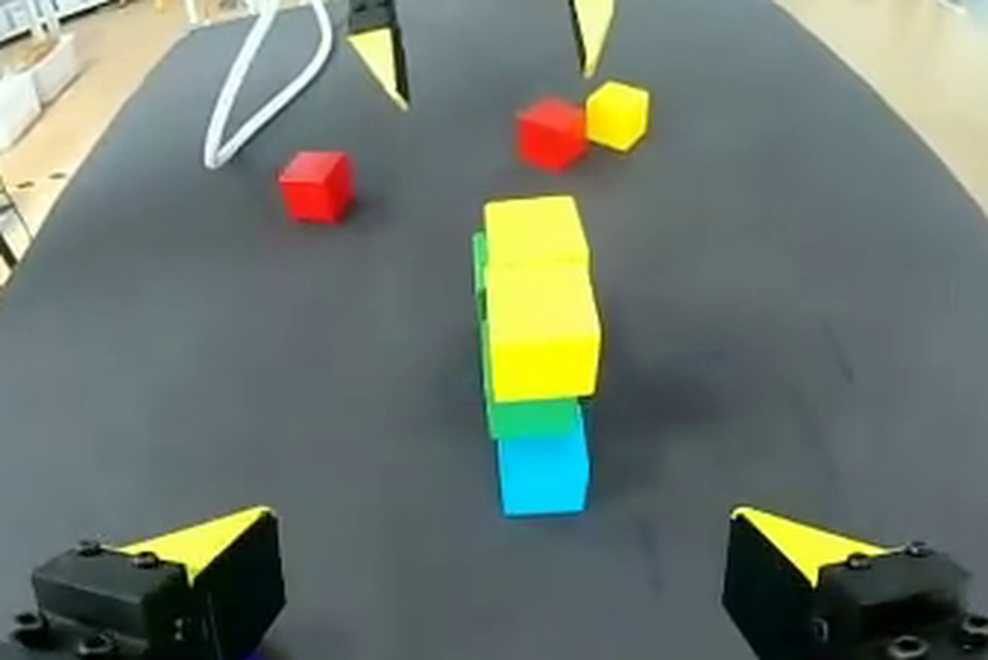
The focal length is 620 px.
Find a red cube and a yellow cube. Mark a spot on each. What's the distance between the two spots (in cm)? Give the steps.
Red cube: at (315, 183), depth ≈ 32.2 cm
Yellow cube: at (543, 309), depth ≈ 17.4 cm
Gap in the image plane ≈ 13.8 cm
Depth gap = 32.2 − 17.4 = 14.8 cm
Total distance = √(gap in the image plane² + depth gap²) = √(13.8² + 14.8²) = 20.2 cm
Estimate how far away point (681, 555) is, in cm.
20.7
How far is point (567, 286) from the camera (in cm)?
17.9
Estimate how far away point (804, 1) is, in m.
2.78
